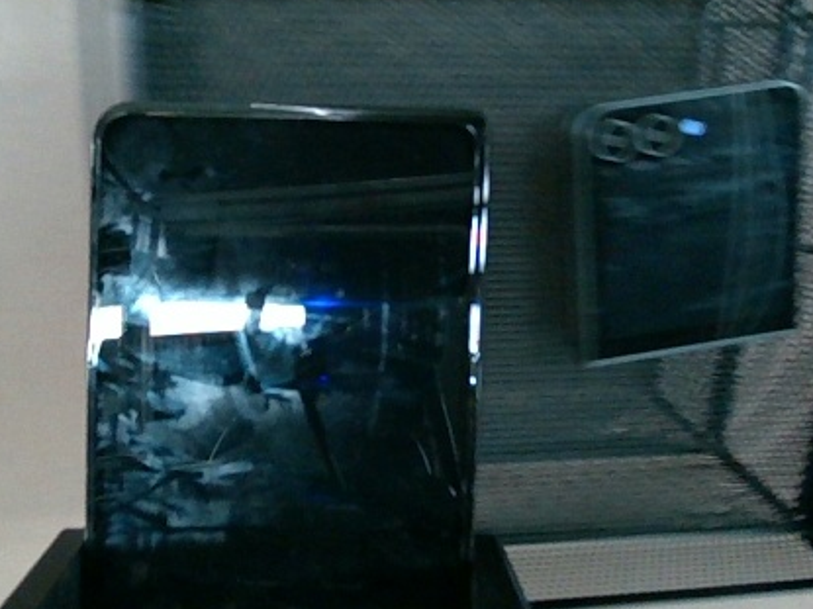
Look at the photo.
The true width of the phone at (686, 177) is 7 cm.
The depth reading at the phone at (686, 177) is 23 cm.
